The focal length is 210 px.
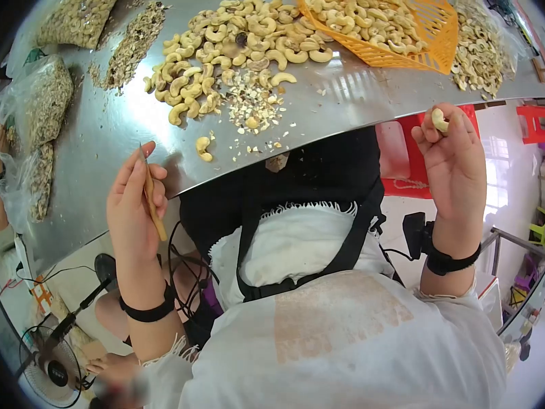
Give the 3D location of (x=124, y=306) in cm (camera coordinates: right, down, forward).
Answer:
(-18.8, 12.6, 19.0)

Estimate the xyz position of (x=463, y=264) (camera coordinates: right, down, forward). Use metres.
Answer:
(0.211, 0.067, 0.152)

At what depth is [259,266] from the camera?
267 mm

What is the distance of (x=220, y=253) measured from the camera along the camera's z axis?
0.343 meters

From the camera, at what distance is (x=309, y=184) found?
368 millimetres

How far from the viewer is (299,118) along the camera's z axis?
21.5 centimetres

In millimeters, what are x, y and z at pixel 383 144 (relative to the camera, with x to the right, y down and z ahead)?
(470, -260, 777)

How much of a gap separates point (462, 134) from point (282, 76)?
189 millimetres

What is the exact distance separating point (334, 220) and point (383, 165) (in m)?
0.676

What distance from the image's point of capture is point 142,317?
0.655ft

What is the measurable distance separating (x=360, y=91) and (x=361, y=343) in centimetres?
25.6

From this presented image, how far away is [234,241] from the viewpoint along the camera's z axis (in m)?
0.338

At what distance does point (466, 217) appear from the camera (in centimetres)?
12.5

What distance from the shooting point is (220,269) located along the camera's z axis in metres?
0.339

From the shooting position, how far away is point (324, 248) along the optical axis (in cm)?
25.7
